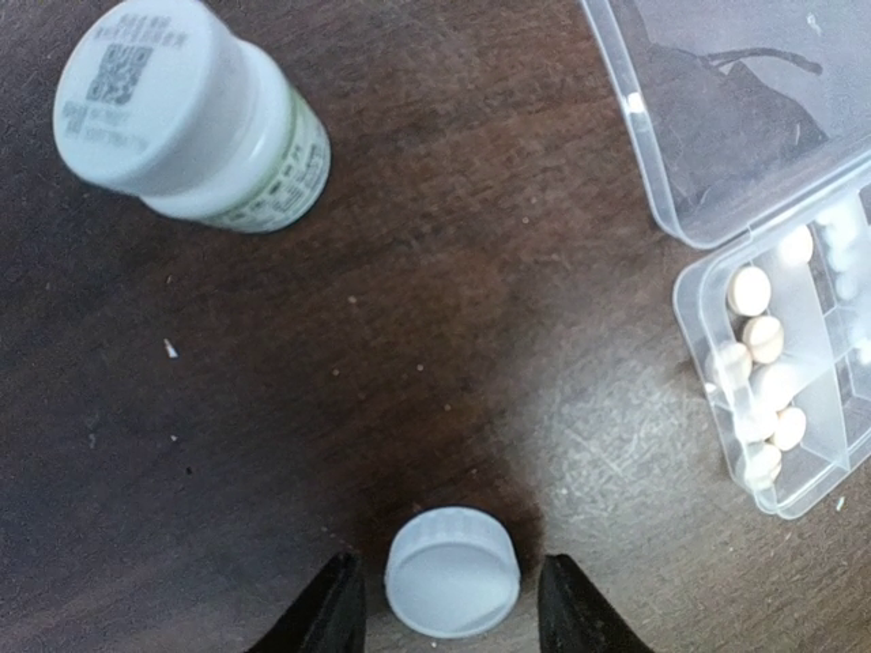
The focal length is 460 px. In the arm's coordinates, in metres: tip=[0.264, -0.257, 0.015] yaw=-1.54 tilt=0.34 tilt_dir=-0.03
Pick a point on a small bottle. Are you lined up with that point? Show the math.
Small bottle: at (180, 116)
Where the gripper would land: (452, 577)
Offset right in the picture ≈ -0.030 m
Offset up in the picture ≈ 0.082 m
Picture right, in the arm's axes = (cos(yaw), sin(yaw)) = (cos(-1.54), sin(-1.54)) = (0.031, -1.000)
Picture up, in the arm's axes = (-sin(yaw), cos(yaw)) = (1.000, 0.031)
Move = offset right × picture right + offset up × picture up = -0.030 × (0.031, -1.000) + 0.082 × (1.000, 0.031) = (0.081, 0.033) m
New position = tip + move = (0.264, -0.257) + (0.081, 0.033) = (0.345, -0.224) m
Length of the move = √(0.081² + 0.033²) = 0.087 m
Lined up (within 0.02 m)? 0.087 ≥ 0.02, so no
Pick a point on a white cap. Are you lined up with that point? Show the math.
White cap: at (452, 578)
Where the gripper would land: (452, 577)
Offset right in the picture ≈ -0.001 m
Offset up in the picture ≈ 0.004 m
Picture right, in the arm's axes = (cos(yaw), sin(yaw)) = (cos(-1.54), sin(-1.54)) = (0.031, -1.000)
Picture up, in the arm's axes = (-sin(yaw), cos(yaw)) = (1.000, 0.031)
Move = offset right × picture right + offset up × picture up = -0.001 × (0.031, -1.000) + 0.004 × (1.000, 0.031) = (0.004, 0.001) m
New position = tip + move = (0.264, -0.257) + (0.004, 0.001) = (0.268, -0.256) m
Length of the move = √(0.004² + 0.001²) = 0.004 m
Lined up (within 0.02 m)? 0.004 < 0.02, so yes
